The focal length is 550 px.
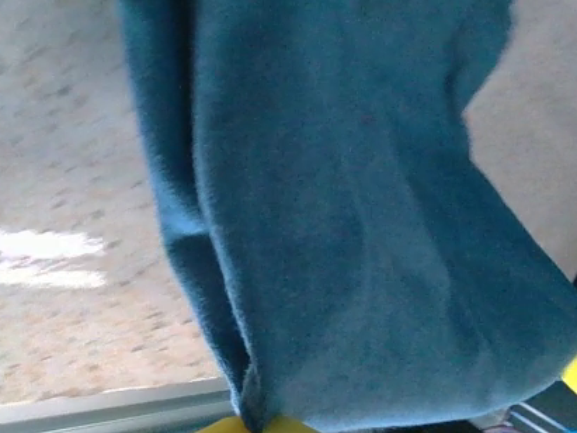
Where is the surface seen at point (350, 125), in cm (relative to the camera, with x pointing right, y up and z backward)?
(2.4, 3.5, -22.0)

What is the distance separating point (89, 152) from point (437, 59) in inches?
7.29

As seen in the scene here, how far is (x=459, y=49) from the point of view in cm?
29.9

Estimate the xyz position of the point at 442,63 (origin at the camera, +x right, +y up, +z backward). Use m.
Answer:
(0.078, 0.077, -0.289)

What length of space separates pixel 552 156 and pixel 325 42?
352 millimetres

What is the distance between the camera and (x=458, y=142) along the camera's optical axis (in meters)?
0.298

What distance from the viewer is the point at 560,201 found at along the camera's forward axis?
557mm

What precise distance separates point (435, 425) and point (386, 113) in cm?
35.0

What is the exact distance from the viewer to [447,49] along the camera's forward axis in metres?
0.290

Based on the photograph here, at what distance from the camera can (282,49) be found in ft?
0.620

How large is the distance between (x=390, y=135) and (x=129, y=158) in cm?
11.9

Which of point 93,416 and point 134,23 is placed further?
point 93,416

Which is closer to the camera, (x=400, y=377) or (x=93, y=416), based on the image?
(x=400, y=377)

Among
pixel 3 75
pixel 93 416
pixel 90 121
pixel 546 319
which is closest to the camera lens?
pixel 3 75

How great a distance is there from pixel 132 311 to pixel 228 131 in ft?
0.310

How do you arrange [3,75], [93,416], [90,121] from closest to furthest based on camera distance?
1. [3,75]
2. [90,121]
3. [93,416]

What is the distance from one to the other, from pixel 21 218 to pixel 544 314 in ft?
0.720

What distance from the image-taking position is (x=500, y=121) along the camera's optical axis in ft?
1.276

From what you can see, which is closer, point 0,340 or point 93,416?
point 0,340

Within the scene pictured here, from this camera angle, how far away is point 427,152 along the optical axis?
0.273m

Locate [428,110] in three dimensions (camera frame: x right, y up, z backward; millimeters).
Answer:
(70, 53, -282)

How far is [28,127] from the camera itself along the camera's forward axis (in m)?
0.162

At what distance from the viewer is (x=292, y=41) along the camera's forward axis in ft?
0.632
